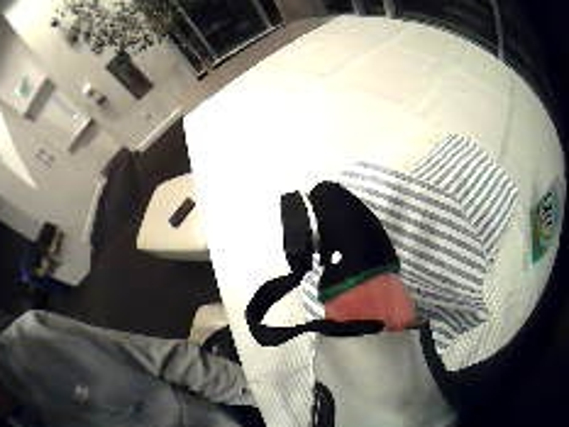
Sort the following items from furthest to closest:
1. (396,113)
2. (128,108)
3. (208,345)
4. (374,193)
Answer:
(128,108)
(208,345)
(396,113)
(374,193)

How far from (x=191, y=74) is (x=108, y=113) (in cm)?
128.3

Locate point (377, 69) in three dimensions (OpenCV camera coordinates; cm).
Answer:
(24.1, -32.2, 35.3)

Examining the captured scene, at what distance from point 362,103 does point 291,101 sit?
173 mm

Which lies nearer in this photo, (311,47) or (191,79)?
(311,47)

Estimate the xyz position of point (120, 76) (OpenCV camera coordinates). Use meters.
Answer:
(-1.931, -1.621, 1.321)

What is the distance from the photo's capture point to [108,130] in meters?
1.682

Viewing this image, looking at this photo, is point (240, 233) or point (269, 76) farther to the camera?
point (269, 76)

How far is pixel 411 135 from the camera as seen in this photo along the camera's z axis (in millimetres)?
263

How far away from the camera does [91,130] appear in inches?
63.30

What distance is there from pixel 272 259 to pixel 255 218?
78 millimetres

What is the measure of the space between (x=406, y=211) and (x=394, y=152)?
0.140 metres

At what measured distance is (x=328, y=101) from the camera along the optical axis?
36.5 cm

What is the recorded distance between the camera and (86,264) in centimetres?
130.1

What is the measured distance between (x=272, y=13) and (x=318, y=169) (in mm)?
3350

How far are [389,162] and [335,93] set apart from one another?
0.715 ft

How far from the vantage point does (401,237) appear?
0.167 meters

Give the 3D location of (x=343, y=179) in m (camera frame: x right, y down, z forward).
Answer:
(0.064, -0.035, 0.202)

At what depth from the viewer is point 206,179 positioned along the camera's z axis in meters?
0.408

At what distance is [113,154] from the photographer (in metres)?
2.069

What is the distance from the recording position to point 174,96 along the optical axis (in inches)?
75.87

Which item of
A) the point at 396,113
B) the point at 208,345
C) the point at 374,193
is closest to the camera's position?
the point at 374,193

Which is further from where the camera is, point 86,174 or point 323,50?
point 86,174
